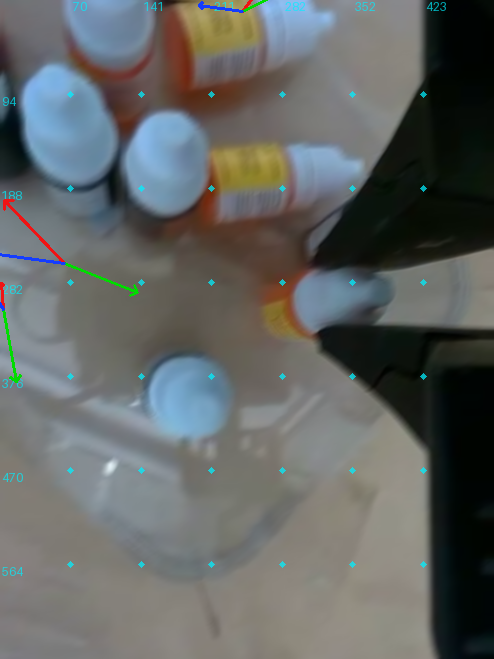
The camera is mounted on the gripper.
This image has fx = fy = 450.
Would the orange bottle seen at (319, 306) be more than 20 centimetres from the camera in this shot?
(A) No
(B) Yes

A

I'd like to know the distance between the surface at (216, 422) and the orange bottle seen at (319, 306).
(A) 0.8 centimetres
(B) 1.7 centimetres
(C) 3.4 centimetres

C

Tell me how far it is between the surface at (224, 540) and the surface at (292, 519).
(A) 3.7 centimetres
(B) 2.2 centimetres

B

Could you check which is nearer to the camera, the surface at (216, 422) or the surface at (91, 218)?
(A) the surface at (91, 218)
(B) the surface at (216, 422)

B

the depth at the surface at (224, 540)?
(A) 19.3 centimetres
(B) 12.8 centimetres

B

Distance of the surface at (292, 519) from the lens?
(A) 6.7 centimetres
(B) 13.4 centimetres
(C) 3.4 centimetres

B

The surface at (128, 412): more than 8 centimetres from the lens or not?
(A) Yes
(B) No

A

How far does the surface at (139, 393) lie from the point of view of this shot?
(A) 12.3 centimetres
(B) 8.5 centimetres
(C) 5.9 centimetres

A

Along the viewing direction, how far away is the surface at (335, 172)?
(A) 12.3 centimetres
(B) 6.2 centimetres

A

